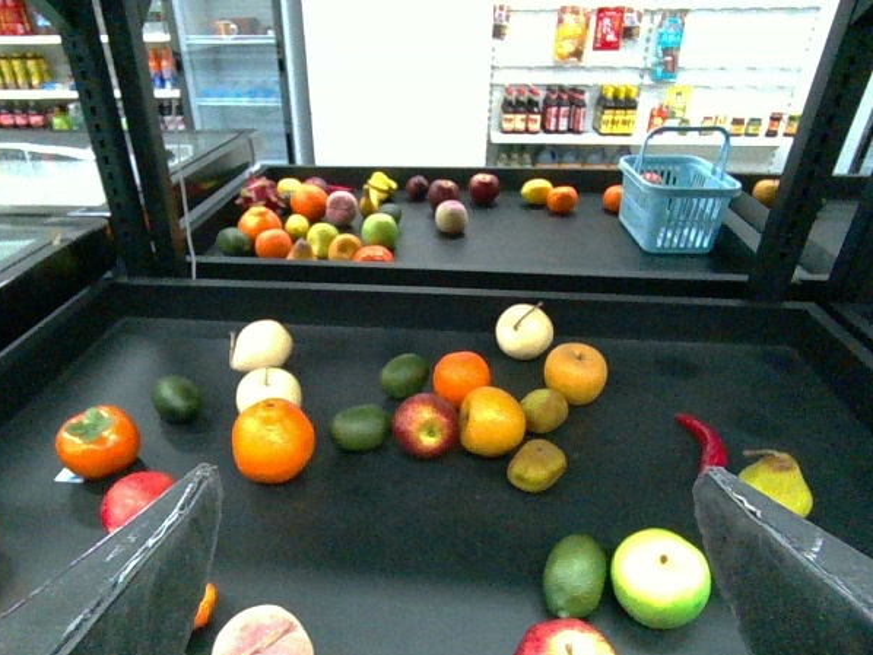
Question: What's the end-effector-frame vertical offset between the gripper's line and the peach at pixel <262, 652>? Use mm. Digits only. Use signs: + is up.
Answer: -342

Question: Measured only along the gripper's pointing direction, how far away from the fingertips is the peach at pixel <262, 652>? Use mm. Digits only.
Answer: 189

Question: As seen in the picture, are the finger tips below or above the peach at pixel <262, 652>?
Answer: above

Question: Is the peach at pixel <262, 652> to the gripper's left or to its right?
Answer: left

